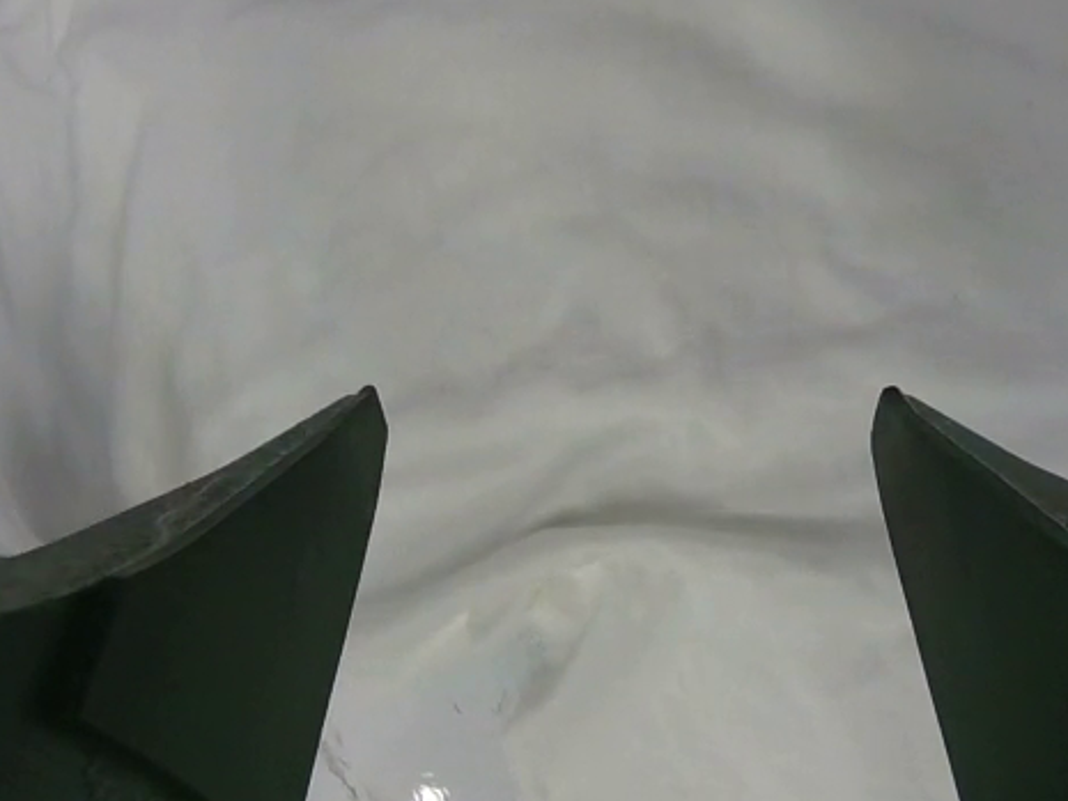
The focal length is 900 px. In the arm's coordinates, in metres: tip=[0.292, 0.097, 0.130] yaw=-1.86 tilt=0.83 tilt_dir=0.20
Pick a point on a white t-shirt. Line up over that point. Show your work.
White t-shirt: pixel (628, 104)
Spot straight below the gripper: (820, 308)
Offset right in the image ≈ -0.059 m
Offset up in the image ≈ 0.058 m
Image right, in the arm's axes = (cos(yaw), sin(yaw)) = (cos(-1.86), sin(-1.86)) = (-0.285, -0.958)
Image up, in the arm's axes = (-sin(yaw), cos(yaw)) = (0.958, -0.285)
Move = offset right × image right + offset up × image up = -0.059 × (-0.285, -0.958) + 0.058 × (0.958, -0.285) = (0.072, 0.040) m
New position = tip + move = (0.292, 0.097) + (0.072, 0.040) = (0.364, 0.137) m
Length of the move = √(0.072² + 0.040²) = 0.082 m
Lined up already (within 0.02 m)? 0.082 ≥ 0.02, so no
